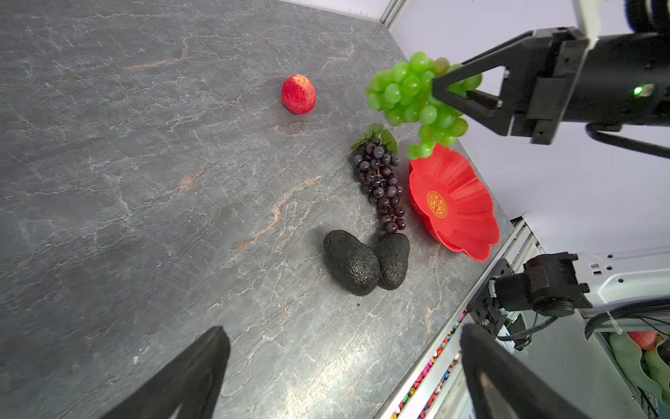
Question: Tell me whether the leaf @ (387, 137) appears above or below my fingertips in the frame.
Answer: The leaf @ (387, 137) appears above the fingertips in the frame.

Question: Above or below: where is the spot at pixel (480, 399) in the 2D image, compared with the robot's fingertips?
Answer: The spot at pixel (480, 399) appears below the robot's fingertips in the 2D image.

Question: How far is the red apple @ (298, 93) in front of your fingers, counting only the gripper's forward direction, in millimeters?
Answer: Depth-wise, along the approach, the red apple @ (298, 93) lies in front of the fingers by 352mm.

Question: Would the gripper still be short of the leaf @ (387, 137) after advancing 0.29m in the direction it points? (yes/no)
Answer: yes

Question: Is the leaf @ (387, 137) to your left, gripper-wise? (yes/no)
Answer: no

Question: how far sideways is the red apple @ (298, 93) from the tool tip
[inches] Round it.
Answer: Compared with the fingertips, the red apple @ (298, 93) sits off to the side by 2in to the left.

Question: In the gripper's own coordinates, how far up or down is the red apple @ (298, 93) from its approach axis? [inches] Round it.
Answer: The up/down move of the end effector in its own frame that lines it up with the red apple @ (298, 93) is 3in up.

